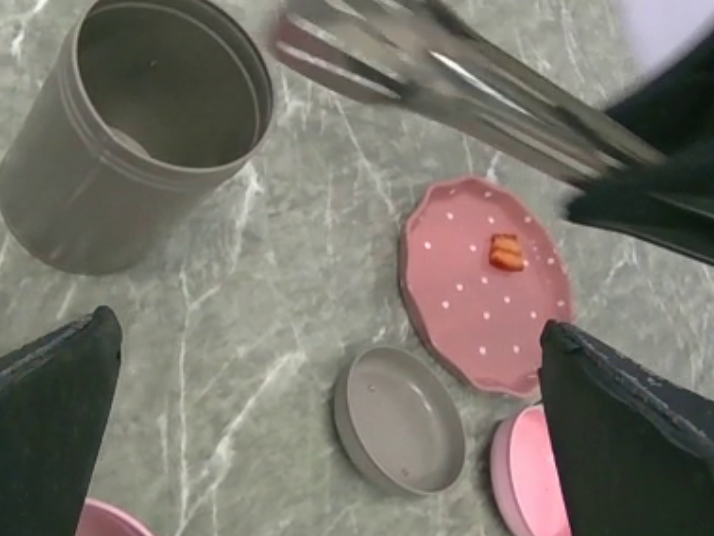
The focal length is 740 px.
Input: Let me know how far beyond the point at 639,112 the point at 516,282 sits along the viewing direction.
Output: The gap is 33.6 cm.
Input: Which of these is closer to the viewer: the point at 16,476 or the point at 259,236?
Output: The point at 16,476 sits closer.
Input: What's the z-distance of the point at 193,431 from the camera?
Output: Estimated at 46.4 cm.
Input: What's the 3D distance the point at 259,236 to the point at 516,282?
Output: I get 25.4 cm.
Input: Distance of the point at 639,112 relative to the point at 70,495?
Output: Approximately 29.3 cm.
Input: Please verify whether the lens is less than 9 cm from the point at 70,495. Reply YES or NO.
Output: NO
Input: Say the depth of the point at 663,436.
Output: It's 8.9 cm away.
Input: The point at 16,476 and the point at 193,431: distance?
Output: Best guess: 36.8 cm.
